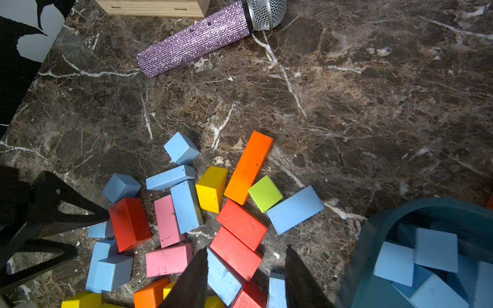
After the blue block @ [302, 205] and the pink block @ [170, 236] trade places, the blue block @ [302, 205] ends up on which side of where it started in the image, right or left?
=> left
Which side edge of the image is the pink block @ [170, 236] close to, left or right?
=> left
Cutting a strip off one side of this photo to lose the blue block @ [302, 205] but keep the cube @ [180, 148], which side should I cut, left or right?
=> right
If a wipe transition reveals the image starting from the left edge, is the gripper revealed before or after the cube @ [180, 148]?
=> after
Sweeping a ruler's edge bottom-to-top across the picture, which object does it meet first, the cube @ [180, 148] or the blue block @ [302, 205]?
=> the blue block
